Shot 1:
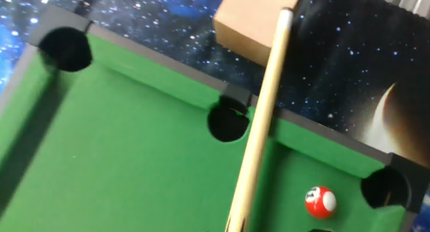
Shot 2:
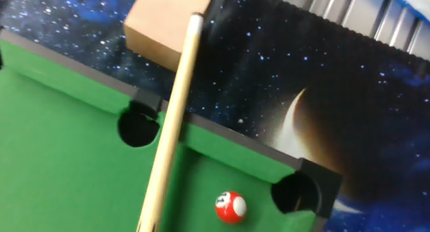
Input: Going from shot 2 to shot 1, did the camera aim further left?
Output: yes
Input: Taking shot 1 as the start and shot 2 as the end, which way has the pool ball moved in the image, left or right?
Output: left
